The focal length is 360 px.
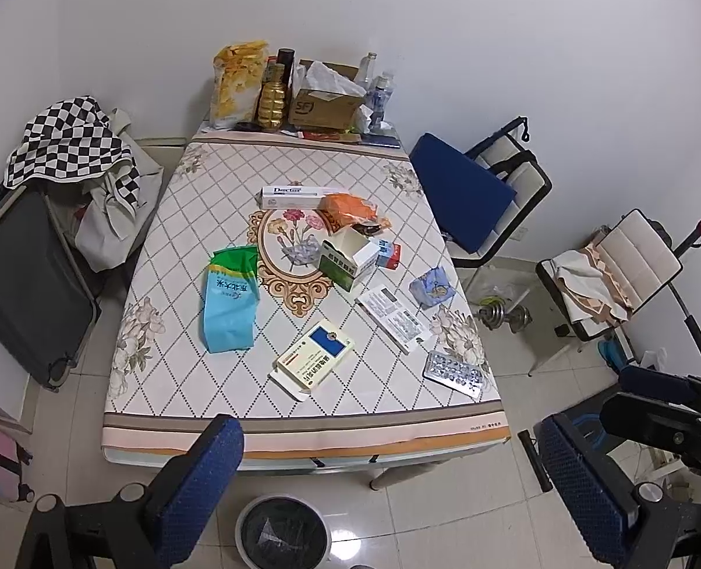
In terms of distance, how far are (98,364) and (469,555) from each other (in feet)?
5.284

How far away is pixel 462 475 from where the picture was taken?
3.980 ft

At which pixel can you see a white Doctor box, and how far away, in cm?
(288, 195), 81.9 cm

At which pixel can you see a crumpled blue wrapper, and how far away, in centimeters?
[434, 285], 74.4 centimeters

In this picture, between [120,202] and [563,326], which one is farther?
[563,326]

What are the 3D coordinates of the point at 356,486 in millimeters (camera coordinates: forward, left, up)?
(1127, -6, -707)

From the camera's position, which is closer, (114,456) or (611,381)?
(114,456)

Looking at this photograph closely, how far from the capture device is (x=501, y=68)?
1126 mm

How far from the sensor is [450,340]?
2.257 ft

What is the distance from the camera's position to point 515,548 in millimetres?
1019

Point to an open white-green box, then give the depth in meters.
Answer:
(349, 258), 0.660 meters

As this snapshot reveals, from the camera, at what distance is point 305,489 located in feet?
3.562

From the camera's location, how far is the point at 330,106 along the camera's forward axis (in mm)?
1012

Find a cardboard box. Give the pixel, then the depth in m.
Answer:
(323, 103), 0.998 m

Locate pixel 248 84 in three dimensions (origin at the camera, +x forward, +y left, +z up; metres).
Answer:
(0.973, 0.332, 0.626)

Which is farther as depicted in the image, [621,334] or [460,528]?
[621,334]

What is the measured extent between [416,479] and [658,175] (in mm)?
2157

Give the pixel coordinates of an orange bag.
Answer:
(352, 208)

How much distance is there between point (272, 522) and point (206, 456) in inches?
43.86

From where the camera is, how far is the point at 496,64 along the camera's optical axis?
1.113 metres

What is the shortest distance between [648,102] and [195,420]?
2.117 metres

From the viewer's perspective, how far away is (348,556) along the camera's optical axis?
950mm

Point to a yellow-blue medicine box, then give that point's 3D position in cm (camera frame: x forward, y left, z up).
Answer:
(317, 355), at (58.6, 5.5, -11.6)
